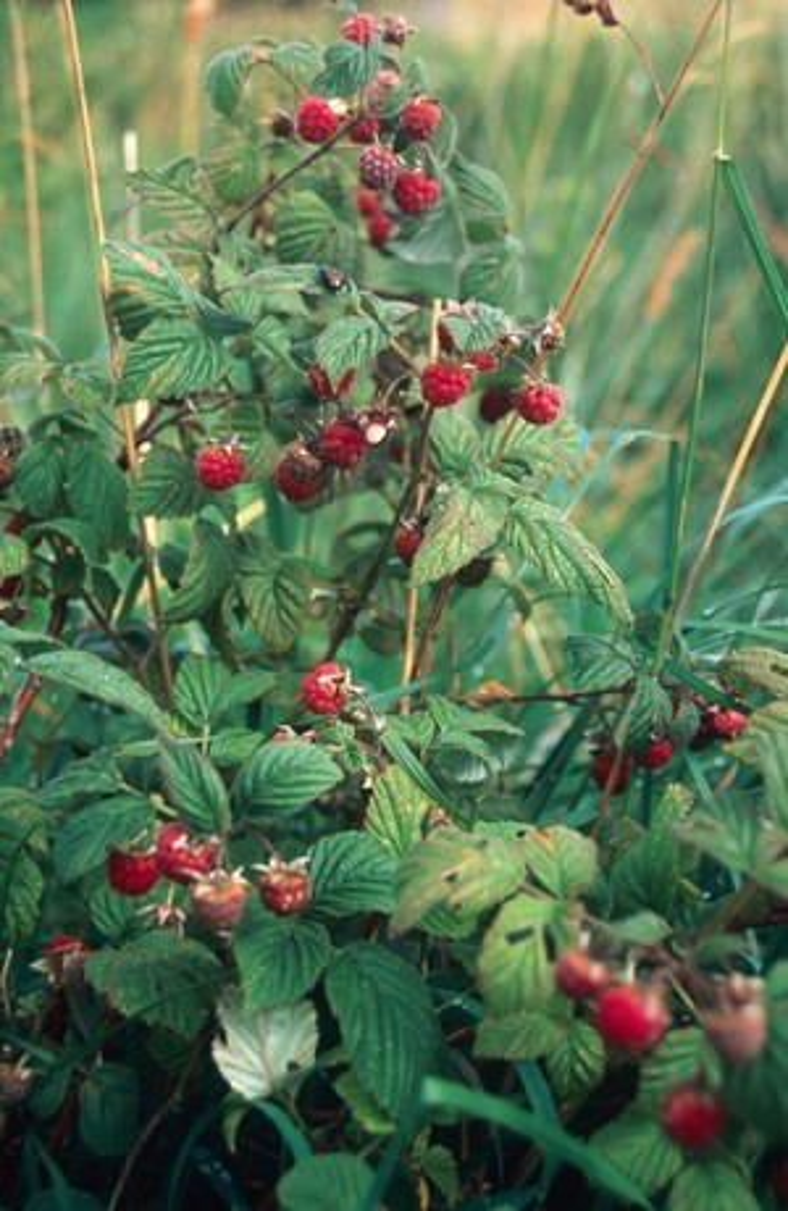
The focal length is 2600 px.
checking depth order, the red raspberry at column 631, row 1017 or the point at column 101, row 516 nearer the camera? -> the red raspberry at column 631, row 1017
Camera-to-green leaf at column 384, row 1023 range? -> around 68.6 centimetres
Not the pixel distance, the real one: how far is the green leaf at column 384, row 1023 from the red raspberry at column 631, row 1017? -> around 10.4 centimetres
I'd like the distance from the camera to the point at column 316, row 458. -> around 78.5 centimetres
How much distance separates the camera from the point at column 306, row 765? -> around 69.1 centimetres
